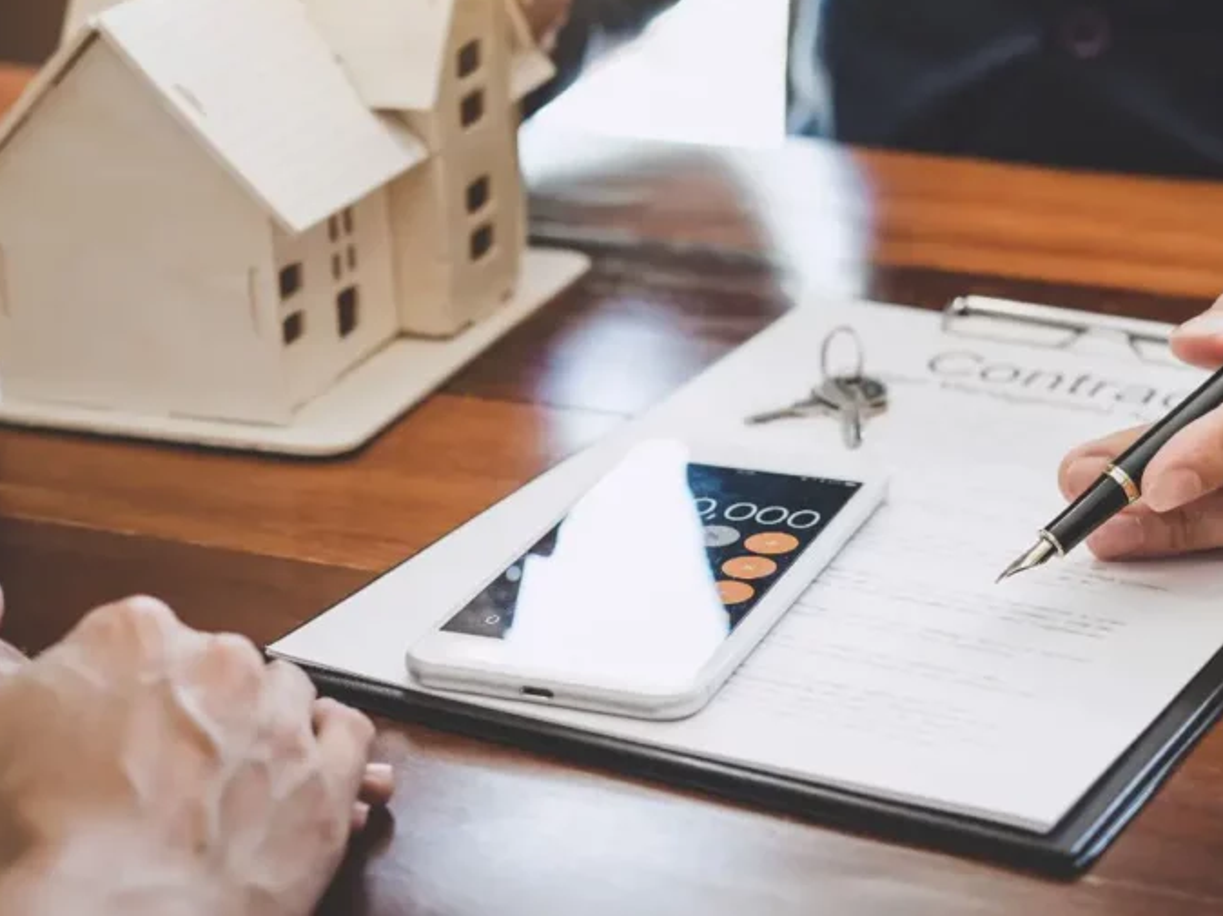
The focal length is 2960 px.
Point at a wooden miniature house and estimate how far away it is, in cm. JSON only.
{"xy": [256, 155], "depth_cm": 81.6}
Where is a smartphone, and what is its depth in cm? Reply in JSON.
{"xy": [650, 579], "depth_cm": 72.3}
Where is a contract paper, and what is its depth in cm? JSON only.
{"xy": [900, 586], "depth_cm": 73.5}
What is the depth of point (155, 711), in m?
0.632
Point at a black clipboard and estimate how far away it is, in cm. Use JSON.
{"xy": [895, 813], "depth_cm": 64.3}
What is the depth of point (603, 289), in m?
0.967
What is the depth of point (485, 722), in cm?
68.0
